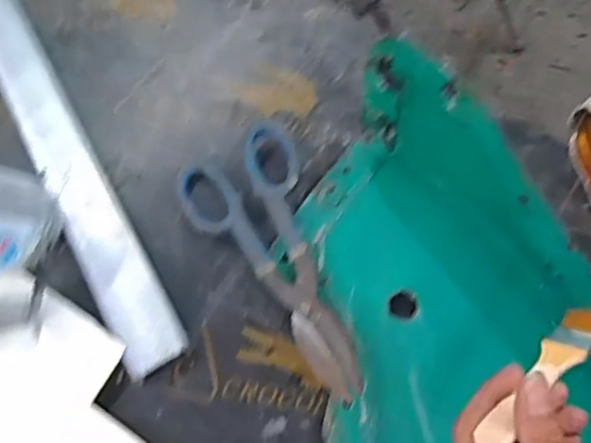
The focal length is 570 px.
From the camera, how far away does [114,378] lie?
0.48m

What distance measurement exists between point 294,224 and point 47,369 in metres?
0.23

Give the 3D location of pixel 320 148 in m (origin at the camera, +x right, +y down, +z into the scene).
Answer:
(0.024, -0.071, 0.551)

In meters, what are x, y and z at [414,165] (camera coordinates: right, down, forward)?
(0.108, -0.051, 0.513)

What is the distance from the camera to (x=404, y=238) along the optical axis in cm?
50.1

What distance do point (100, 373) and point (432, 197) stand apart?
0.32 metres

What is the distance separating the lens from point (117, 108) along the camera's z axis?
57.6cm

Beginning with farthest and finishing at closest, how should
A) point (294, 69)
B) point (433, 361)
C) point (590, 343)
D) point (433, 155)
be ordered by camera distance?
1. point (294, 69)
2. point (433, 155)
3. point (433, 361)
4. point (590, 343)

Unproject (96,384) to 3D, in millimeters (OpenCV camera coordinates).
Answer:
(-158, 129, 473)

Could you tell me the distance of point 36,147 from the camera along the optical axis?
21.97 inches

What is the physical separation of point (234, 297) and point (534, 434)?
0.28 m

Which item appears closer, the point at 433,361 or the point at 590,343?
the point at 590,343

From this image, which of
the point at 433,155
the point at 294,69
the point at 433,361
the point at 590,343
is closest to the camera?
the point at 590,343

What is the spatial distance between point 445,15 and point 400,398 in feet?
4.82

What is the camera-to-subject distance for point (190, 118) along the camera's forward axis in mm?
565

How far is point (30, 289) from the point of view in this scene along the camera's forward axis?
51.0 cm

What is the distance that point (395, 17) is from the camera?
162.6cm

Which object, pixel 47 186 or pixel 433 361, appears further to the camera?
pixel 47 186

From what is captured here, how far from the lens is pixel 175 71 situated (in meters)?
0.59

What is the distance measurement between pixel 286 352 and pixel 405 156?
201 mm

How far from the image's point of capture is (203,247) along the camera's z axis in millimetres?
521

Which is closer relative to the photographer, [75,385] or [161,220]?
[75,385]
